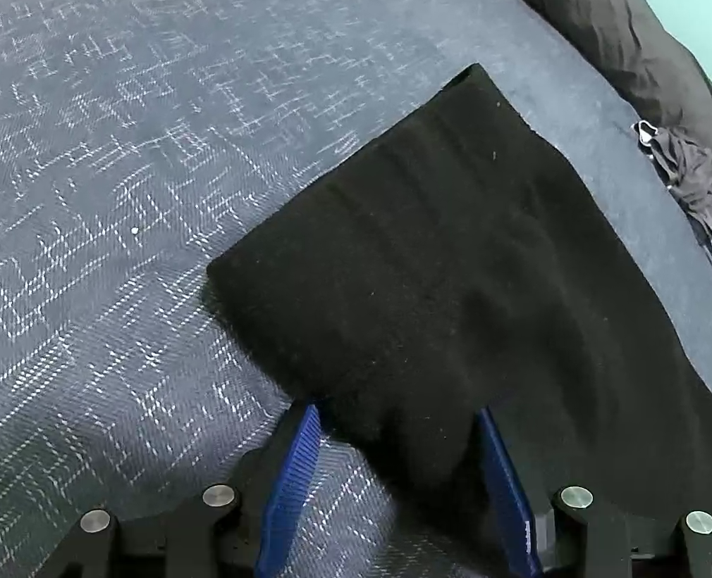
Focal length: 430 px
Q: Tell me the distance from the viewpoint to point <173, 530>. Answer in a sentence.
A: In camera coordinates, point <173, 530> has a depth of 6.5cm.
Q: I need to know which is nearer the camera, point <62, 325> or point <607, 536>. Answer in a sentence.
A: Of the two, point <62, 325> and point <607, 536>, the one nearest the camera is point <607, 536>.
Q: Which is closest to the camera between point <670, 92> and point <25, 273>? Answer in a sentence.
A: In the depth comparison of point <670, 92> and point <25, 273>, the closer one is point <25, 273>.
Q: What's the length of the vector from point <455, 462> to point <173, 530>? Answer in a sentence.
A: Measured in 3D, the distance from point <455, 462> to point <173, 530> is 8.1cm.
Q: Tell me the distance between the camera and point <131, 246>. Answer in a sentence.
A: From the look of it, point <131, 246> is 12.1cm from the camera.
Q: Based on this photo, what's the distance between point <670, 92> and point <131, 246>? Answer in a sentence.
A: A straight line from point <670, 92> to point <131, 246> would be 85.9cm long.
